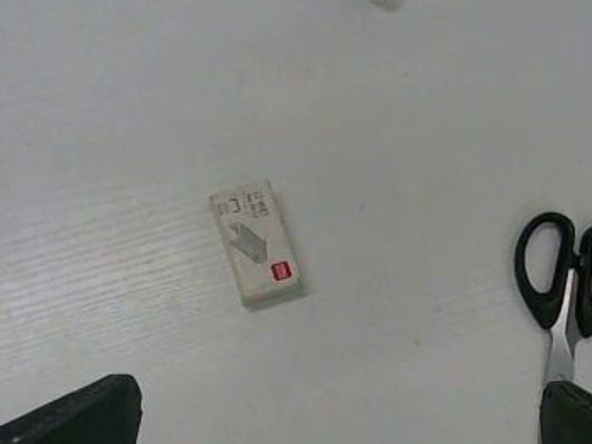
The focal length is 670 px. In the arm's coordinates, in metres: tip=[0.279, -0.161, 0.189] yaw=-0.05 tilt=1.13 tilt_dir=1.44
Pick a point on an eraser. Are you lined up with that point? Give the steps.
Eraser: pixel (249, 218)
Spot straight below the gripper: (288, 435)
Gap right in the picture ≈ -0.023 m
Gap up in the picture ≈ 0.100 m
Picture right, in the arm's axes = (cos(yaw), sin(yaw)) = (cos(-0.05), sin(-0.05)) = (0.999, -0.050)
Picture up, in the arm's axes = (-sin(yaw), cos(yaw)) = (0.050, 0.999)
Move = gap right × picture right + gap up × picture up = -0.023 × (0.999, -0.050) + 0.100 × (0.050, 0.999) = (-0.018, 0.101) m
Target = tip + move = (0.279, -0.161) + (-0.018, 0.101) = (0.261, -0.060) m
Length of the move = √((-0.018)² + 0.101²) = 0.103 m
Lined up (within 0.02 m)? 0.103 ≥ 0.02, so no
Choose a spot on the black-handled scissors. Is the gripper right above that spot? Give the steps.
Black-handled scissors: pixel (565, 308)
Spot straight below the gripper: (288, 435)
Gap right in the picture ≈ 0.139 m
Gap up in the picture ≈ 0.066 m
Picture right, in the arm's axes = (cos(yaw), sin(yaw)) = (cos(-0.05), sin(-0.05)) = (0.999, -0.050)
Picture up, in the arm's axes = (-sin(yaw), cos(yaw)) = (0.050, 0.999)
Move = gap right × picture right + gap up × picture up = 0.139 × (0.999, -0.050) + 0.066 × (0.050, 0.999) = (0.142, 0.059) m
Target = tip + move = (0.279, -0.161) + (0.142, 0.059) = (0.421, -0.102) m
Length of the move = √(0.142² + 0.059²) = 0.154 m
Lined up (within 0.02 m)? 0.154 ≥ 0.02, so no
